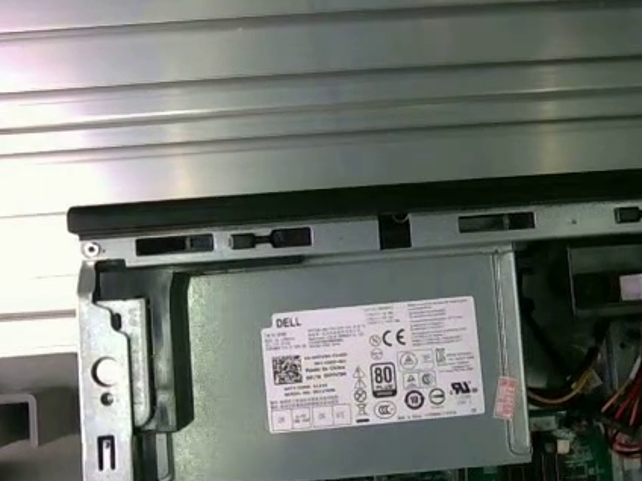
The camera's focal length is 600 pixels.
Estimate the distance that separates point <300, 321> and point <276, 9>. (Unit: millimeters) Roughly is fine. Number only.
255
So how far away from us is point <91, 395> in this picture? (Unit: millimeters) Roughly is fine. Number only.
197
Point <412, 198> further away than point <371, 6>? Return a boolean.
False
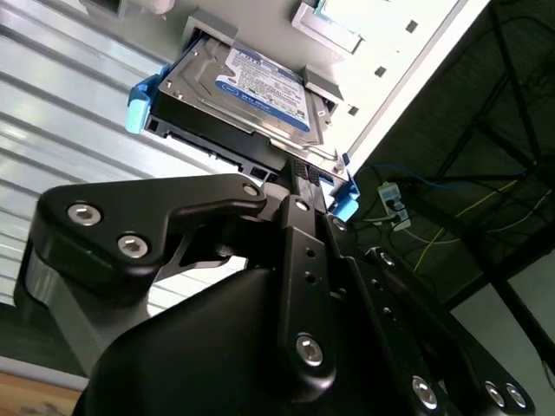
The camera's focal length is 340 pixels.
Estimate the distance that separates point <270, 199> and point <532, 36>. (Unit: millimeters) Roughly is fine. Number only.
1267
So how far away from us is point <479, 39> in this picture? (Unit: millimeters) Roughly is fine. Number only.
1017
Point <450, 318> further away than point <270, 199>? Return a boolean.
False
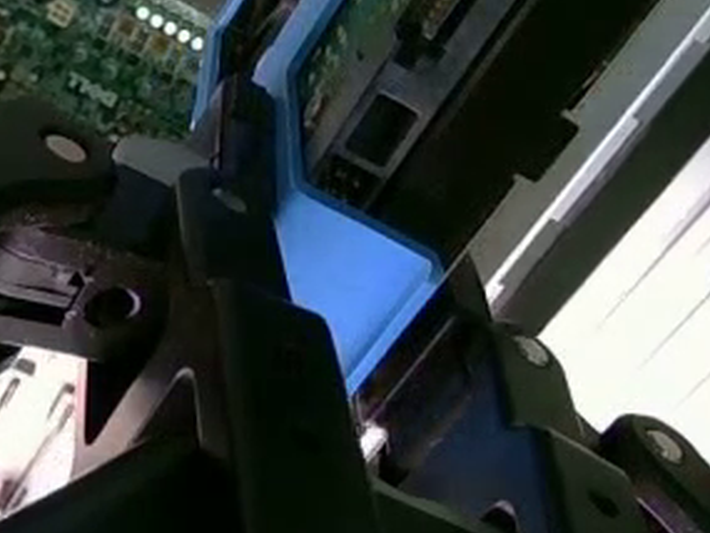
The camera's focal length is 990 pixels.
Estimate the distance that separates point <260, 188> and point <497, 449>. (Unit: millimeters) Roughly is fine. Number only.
43
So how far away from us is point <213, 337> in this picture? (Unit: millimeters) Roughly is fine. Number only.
92
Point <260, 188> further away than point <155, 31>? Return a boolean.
False
